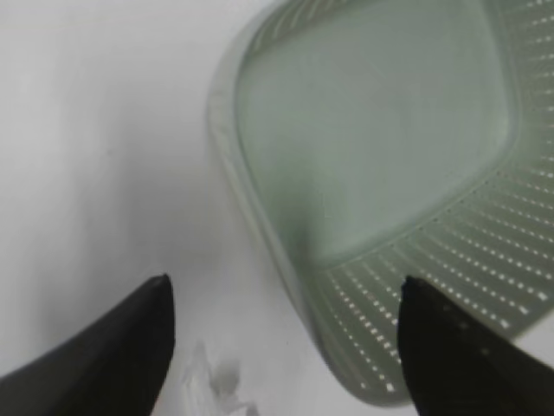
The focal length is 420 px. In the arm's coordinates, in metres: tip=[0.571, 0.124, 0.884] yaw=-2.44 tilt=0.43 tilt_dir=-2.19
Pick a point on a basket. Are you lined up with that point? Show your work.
Basket: pixel (372, 156)
Where the gripper would land: (203, 215)
Gap right in the picture ~ 0.100 m
Gap up in the picture ~ 0.023 m
Picture right, in the arm's axes = (cos(yaw), sin(yaw)) = (cos(-2.44), sin(-2.44)) = (-0.764, -0.645)
Picture up, in the arm's axes = (-sin(yaw), cos(yaw)) = (0.645, -0.764)
Move = gap right * picture right + gap up * picture up = 0.100 * (-0.764, -0.645) + 0.023 * (0.645, -0.764) = (-0.062, -0.082) m
New position = tip + move = (0.571, 0.124) + (-0.062, -0.082) = (0.509, 0.042) m
Distance to move = sqrt((-0.062)**2 + (-0.082)**2) = 0.103 m
Lined up (within 0.02 m)? 0.103 >= 0.02, so no
